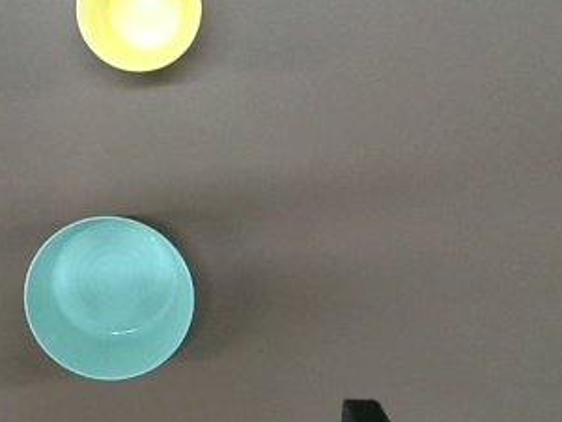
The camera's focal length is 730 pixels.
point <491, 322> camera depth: 60 cm
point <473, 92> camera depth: 55 cm
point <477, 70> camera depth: 55 cm
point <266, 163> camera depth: 54 cm
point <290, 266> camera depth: 57 cm
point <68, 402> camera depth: 57 cm
